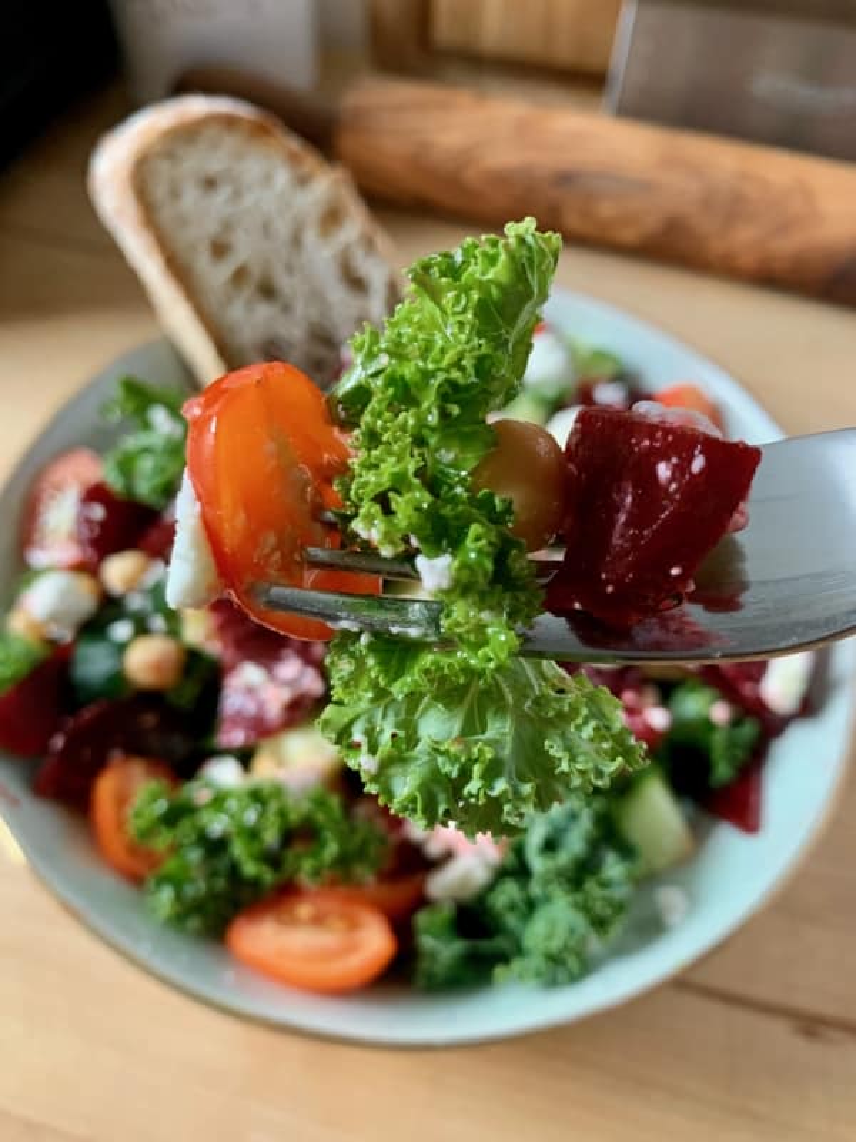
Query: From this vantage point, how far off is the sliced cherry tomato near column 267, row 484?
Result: 0.154 metres
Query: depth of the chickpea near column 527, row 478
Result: 0.157 metres
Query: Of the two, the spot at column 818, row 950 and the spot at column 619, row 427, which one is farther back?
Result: the spot at column 818, row 950
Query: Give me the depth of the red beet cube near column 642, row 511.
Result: 0.156 metres
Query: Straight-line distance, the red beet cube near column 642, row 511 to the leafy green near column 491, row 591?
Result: 0.019 metres
